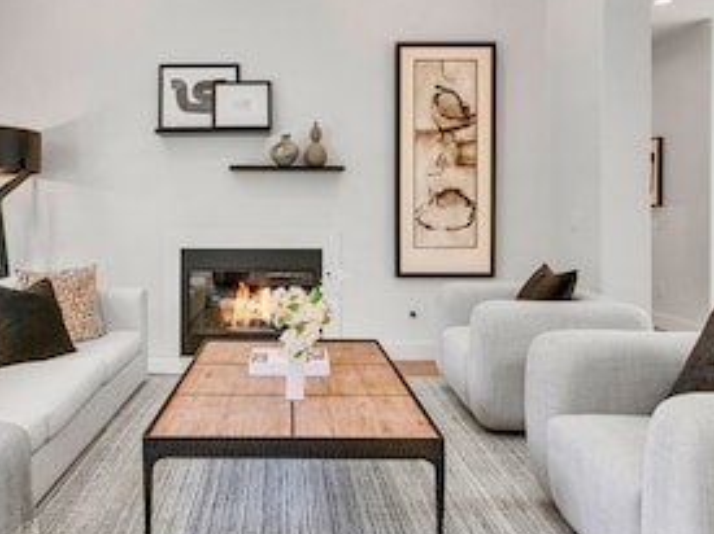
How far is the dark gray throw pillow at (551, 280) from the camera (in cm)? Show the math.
Edge pixels: (519, 289), (576, 289)
Actual size ≈ 30.5 cm
Size in pixels = 576 − 519 = 57 px
Focal length ≈ 680 px
Depth = focal length × actual size ÷ size in pixels = 680 × 30.5 ÷ 57 = 363.9 cm
